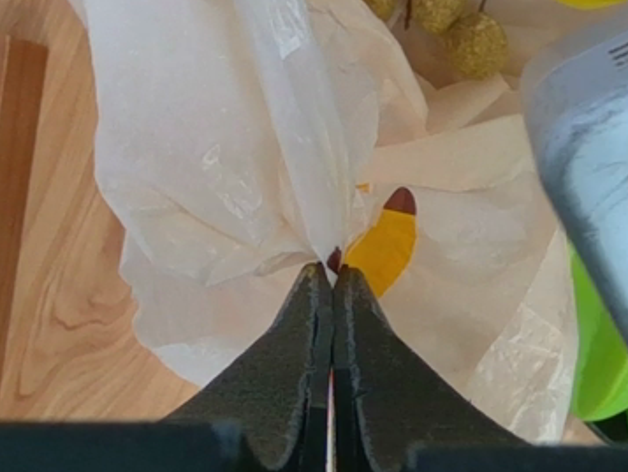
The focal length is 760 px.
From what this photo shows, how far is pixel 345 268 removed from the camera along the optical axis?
0.145 meters

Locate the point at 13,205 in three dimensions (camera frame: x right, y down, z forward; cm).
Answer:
(-13.2, -1.4, 33.8)

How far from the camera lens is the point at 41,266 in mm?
359

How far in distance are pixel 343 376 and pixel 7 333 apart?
12.07 inches

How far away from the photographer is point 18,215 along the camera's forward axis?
347mm

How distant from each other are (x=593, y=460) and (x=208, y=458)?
1.7 centimetres

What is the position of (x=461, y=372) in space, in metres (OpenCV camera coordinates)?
(0.031, 0.028, 0.159)

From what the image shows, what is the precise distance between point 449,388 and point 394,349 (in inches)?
0.54

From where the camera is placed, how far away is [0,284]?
0.339m

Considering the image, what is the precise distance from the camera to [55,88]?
347 mm

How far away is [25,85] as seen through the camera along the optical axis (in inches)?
12.84

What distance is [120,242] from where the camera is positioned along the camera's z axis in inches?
14.01

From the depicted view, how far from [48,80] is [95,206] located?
61 millimetres

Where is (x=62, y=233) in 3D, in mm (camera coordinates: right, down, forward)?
(-116, -2, 356)

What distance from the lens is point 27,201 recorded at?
0.354 m

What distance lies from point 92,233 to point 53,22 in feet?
0.320

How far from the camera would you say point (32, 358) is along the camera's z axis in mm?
365
